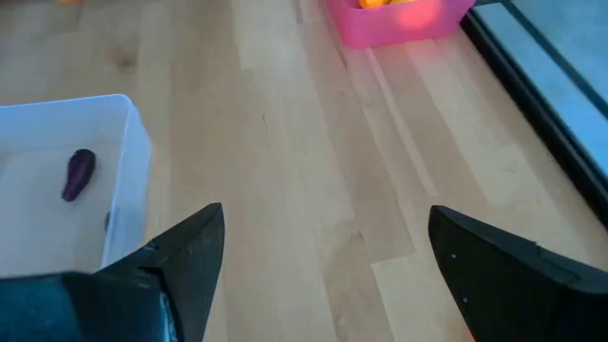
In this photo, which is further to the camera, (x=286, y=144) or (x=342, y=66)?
(x=342, y=66)

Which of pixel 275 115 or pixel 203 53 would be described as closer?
pixel 275 115

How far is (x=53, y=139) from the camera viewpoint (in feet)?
1.17

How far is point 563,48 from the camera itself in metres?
1.66

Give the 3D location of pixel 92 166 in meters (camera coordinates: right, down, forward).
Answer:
(-0.231, -0.005, 0.337)

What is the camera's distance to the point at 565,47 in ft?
5.46

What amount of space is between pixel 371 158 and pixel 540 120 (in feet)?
0.68

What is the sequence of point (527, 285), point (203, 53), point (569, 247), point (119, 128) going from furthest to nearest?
point (203, 53) > point (119, 128) > point (569, 247) > point (527, 285)

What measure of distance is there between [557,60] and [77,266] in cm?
214.5

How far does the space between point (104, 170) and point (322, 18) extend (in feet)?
1.21

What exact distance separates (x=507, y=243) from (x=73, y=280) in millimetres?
86

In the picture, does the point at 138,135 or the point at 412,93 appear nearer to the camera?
the point at 138,135

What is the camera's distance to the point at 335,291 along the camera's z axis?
284 mm

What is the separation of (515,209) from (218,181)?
31.6cm

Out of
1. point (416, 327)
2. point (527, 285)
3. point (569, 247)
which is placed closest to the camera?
point (527, 285)

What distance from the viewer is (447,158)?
1.151ft

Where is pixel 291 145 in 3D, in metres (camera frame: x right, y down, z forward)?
(-0.014, -0.030, 0.362)

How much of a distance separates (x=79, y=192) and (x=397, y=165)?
1.129ft

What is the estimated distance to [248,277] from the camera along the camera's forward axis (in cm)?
29.0

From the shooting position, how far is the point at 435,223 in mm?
100

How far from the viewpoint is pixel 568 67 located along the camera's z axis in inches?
62.39

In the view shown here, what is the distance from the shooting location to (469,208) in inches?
12.64

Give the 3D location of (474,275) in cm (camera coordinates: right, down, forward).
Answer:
(4.5, 2.7, 8.1)
